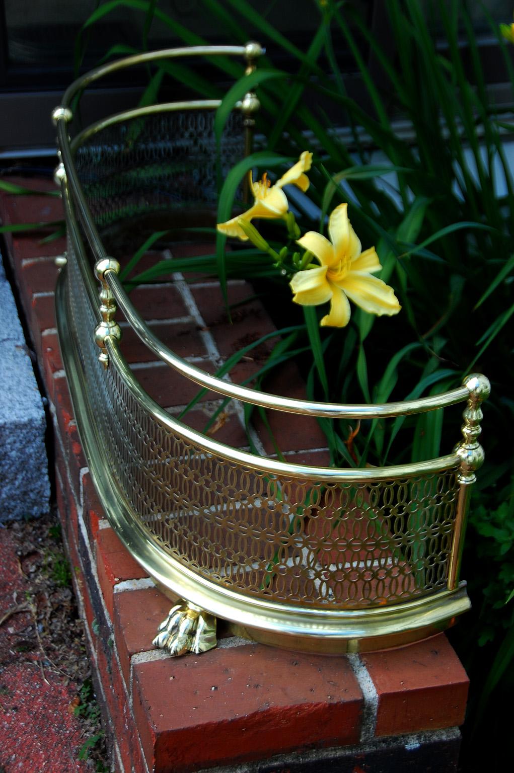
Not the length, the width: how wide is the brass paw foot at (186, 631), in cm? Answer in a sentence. Width-wise, the brass paw foot at (186, 631) comes in at 5.5 centimetres.
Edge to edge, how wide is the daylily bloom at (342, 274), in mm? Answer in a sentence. The daylily bloom at (342, 274) is approximately 89 millimetres in width.
